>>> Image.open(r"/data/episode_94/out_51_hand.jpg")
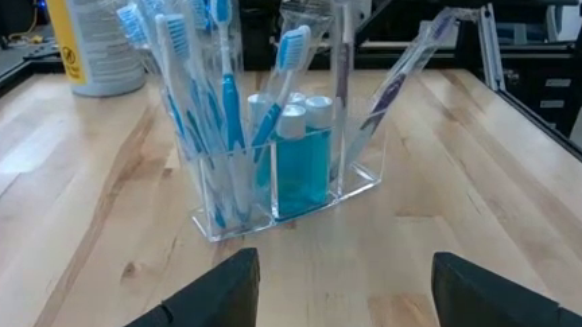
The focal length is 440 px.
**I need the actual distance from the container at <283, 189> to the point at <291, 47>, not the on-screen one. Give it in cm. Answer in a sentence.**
The distance from the container at <283, 189> to the point at <291, 47> is 13.9 cm.

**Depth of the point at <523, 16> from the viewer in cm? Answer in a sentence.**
From where the picture was taken, the point at <523, 16> is about 98.9 cm away.

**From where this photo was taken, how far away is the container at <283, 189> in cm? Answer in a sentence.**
The distance between the lens and the container at <283, 189> is 37.5 cm.

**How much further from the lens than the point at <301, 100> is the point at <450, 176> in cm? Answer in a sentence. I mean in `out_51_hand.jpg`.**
The camera's distance to the point at <450, 176> is greater than its distance to the point at <301, 100> by 9.2 cm.

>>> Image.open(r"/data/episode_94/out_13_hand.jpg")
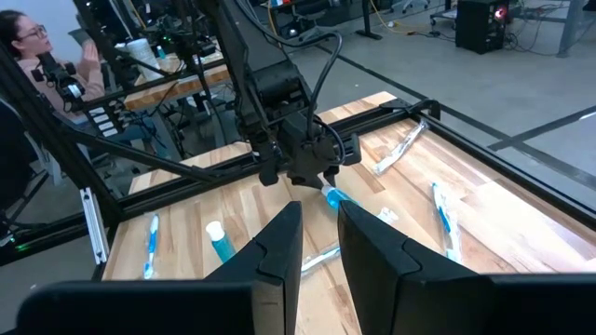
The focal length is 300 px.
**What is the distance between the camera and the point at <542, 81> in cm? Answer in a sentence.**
By my estimate, the point at <542, 81> is 240.1 cm from the camera.

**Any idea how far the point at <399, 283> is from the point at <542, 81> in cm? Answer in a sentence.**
The point at <399, 283> and the point at <542, 81> are 312.2 cm apart.

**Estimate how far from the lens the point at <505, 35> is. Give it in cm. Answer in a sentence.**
From where the picture was taken, the point at <505, 35> is about 304.7 cm away.

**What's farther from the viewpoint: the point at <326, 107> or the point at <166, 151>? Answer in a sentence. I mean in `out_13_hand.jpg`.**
Measured from the camera, the farther of the point at <326, 107> and the point at <166, 151> is the point at <326, 107>.

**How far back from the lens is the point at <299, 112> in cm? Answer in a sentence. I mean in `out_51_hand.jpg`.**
The distance between the camera and the point at <299, 112> comes out to 34.2 cm.

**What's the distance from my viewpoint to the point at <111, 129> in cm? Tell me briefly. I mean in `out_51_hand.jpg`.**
The point at <111, 129> sits 54.6 cm from the camera.

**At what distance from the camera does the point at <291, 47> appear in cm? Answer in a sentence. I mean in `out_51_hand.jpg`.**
From where the picture was taken, the point at <291, 47> is about 27.2 cm away.

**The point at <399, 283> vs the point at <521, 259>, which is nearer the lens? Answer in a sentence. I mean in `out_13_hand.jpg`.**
Of the two, the point at <399, 283> and the point at <521, 259>, the one nearest the camera is the point at <399, 283>.

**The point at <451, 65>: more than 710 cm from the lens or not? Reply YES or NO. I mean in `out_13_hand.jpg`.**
NO

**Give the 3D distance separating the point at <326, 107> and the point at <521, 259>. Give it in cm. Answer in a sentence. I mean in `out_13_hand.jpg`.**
Between the point at <326, 107> and the point at <521, 259>, the distance is 261.4 cm.

